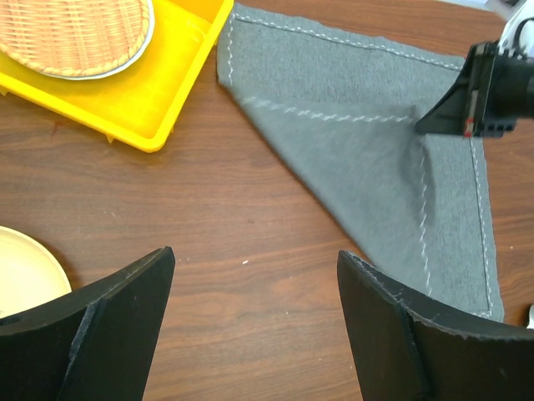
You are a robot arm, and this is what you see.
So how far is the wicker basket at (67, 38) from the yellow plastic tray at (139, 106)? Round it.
4 inches
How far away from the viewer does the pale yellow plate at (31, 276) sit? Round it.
14 inches
